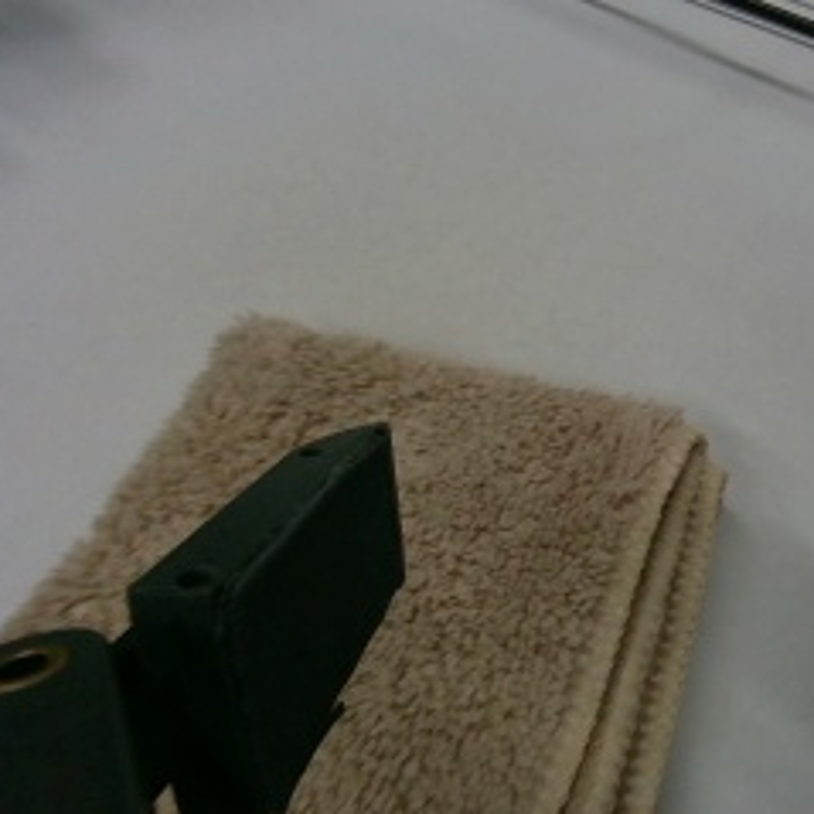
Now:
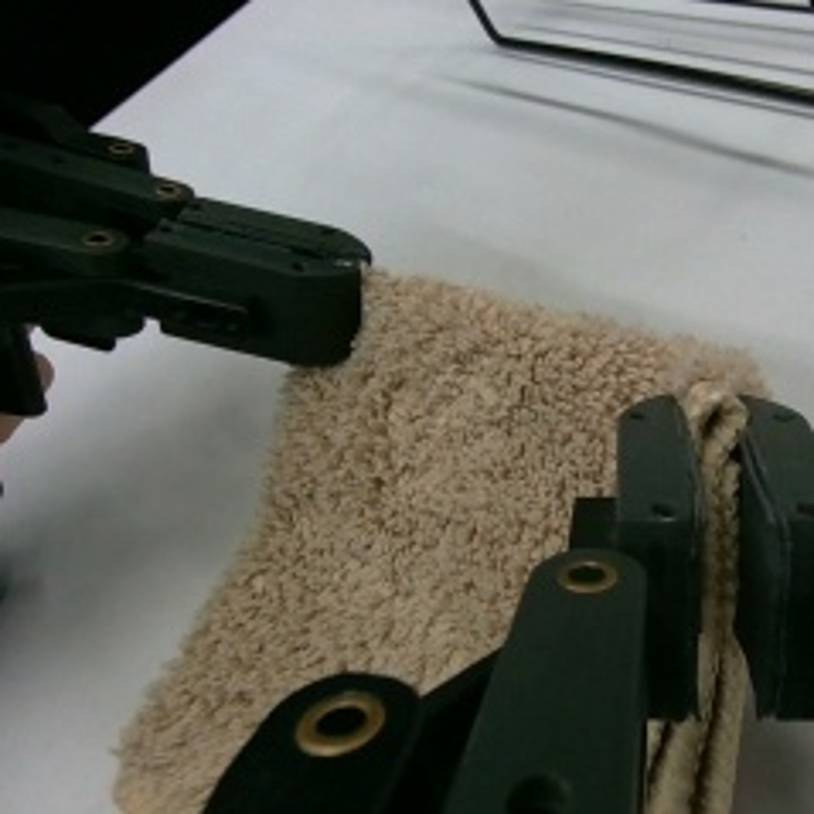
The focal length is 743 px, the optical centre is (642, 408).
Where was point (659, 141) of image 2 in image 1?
[662, 41]
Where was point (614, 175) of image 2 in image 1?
[616, 64]
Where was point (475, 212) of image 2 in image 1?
[467, 75]
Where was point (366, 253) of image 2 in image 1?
moved
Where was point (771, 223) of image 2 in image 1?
[765, 131]
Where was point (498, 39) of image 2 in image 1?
out of view
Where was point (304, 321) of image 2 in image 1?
moved
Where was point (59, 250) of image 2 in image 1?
moved
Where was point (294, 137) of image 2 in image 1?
out of view
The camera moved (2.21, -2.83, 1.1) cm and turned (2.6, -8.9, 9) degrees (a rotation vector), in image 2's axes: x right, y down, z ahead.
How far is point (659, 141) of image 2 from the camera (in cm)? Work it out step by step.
Match in image 1: (662, 41)
Lens distortion: small
Corrected for the turn = (662, 41) rotated by (-2.6, 8.9, -9) degrees = (722, 71)
Parallax in y = 71 - 141 = -70 px
Pixels from centre = 71 - 408 = -337 px
Depth = (focal length · move down - pixels from centre · move ahead) / parallax = (743 · (-2.83) - (-337) · 1.1) / (-70) = (-2102.69 - (-370.7)) / (-70) = -1731.99 / (-70) = 24.7 cm
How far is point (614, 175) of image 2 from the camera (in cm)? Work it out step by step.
Match in image 1: (616, 64)
Lens distortion: small
Corrected for the turn = (616, 64) rotated by (-2.6, 8.9, -9) degrees = (681, 103)
Parallax in y = 103 - 175 = -72 px
Pixels from centre = 103 - 408 = -305 px
Depth = (focal length · move down - pixels from centre · move ahead) / parallax = (743 · (-2.83) - (-305) · 1.1) / (-72) = (-2102.69 - (-335.5)) / (-72) = -1767.19 / (-72) = 24.5 cm
